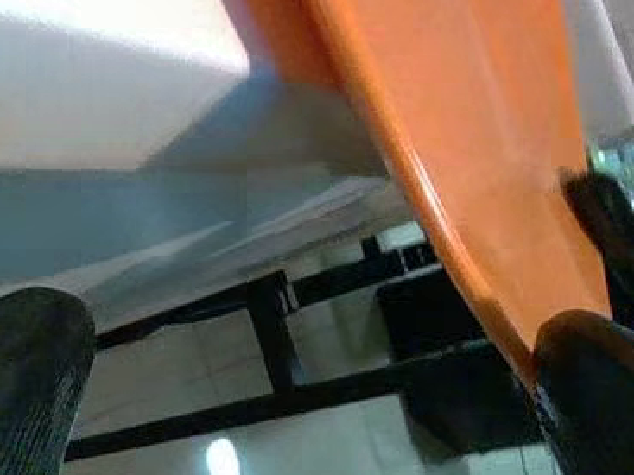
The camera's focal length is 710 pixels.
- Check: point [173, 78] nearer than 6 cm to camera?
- nope
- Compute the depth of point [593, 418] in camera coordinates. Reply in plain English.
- Point [593, 418] has a depth from the camera of 8.6 cm.
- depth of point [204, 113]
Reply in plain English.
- The range from the camera to point [204, 113] is 10.0 cm.
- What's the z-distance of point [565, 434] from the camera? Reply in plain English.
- The camera is separated from point [565, 434] by 9.3 cm.
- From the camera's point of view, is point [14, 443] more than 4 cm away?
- yep
